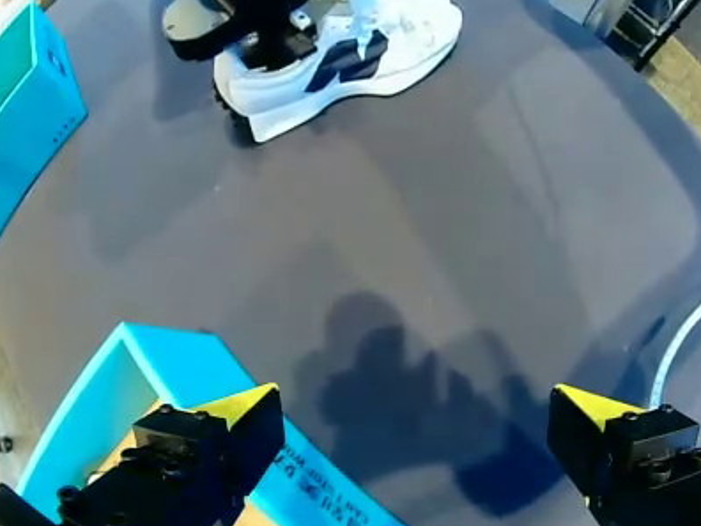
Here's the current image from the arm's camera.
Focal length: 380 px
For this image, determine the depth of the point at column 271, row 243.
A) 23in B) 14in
B
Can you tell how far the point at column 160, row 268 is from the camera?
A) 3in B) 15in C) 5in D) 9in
B
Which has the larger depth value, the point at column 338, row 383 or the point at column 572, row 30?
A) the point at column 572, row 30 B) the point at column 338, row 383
A
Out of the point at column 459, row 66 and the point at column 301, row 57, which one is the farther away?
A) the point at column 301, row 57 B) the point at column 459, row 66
B
